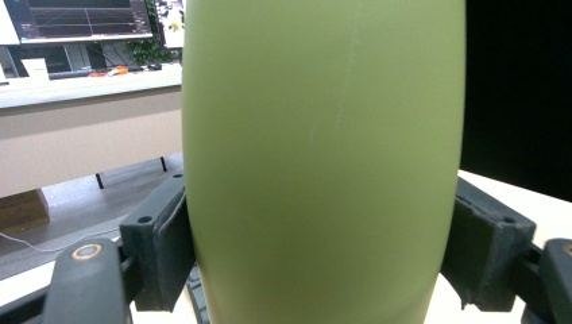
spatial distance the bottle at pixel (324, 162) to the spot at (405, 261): 3 centimeters
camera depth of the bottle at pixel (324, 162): 5 centimeters
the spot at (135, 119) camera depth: 140 centimeters
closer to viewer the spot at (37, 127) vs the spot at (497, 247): The spot at (497, 247)
